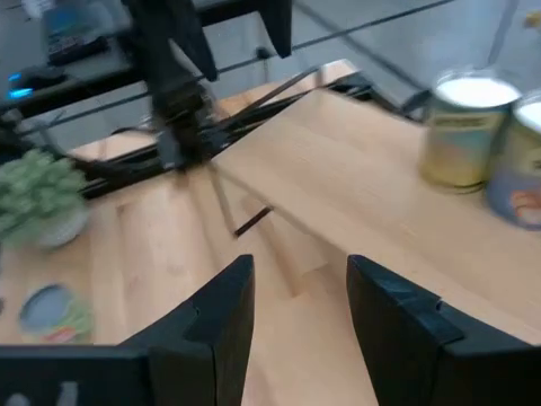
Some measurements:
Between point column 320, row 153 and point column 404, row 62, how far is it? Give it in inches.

96.3in

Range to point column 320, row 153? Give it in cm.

42.4cm

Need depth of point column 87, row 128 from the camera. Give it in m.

1.586m

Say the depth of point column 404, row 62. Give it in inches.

99.2in

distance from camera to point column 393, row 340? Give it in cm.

7.4cm

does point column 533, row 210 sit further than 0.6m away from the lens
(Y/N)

N

